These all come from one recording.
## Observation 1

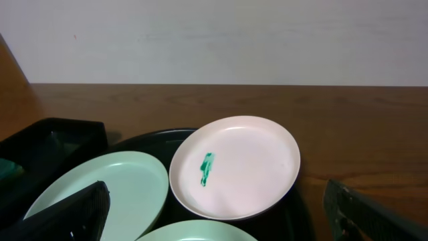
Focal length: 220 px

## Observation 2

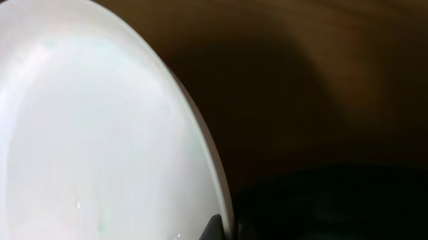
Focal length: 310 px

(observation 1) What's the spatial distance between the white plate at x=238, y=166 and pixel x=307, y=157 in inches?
4.4
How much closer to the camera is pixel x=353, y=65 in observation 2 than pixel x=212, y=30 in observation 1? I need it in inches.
12.3
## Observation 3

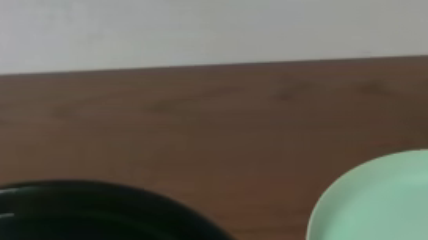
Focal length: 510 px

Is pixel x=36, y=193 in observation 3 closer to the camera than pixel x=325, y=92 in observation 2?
no
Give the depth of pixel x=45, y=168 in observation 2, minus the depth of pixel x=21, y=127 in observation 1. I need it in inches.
-15.3
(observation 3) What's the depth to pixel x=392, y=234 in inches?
12.8
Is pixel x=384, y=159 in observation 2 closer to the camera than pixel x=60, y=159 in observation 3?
yes
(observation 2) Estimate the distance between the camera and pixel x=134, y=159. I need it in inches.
5.2
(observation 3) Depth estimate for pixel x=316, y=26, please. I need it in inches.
23.0
